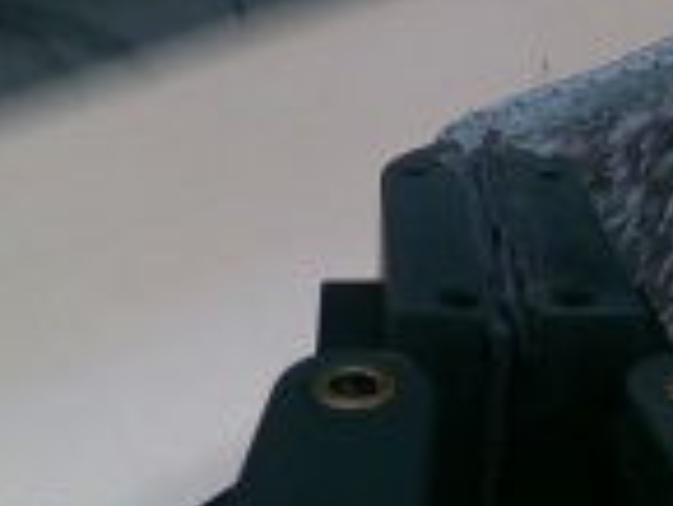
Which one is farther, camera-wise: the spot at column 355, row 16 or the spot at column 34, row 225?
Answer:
spot at column 355, row 16
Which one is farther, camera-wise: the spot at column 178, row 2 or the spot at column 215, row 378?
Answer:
spot at column 178, row 2
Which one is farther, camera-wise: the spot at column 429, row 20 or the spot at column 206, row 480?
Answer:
spot at column 429, row 20
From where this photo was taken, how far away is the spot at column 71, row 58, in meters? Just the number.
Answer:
1.377
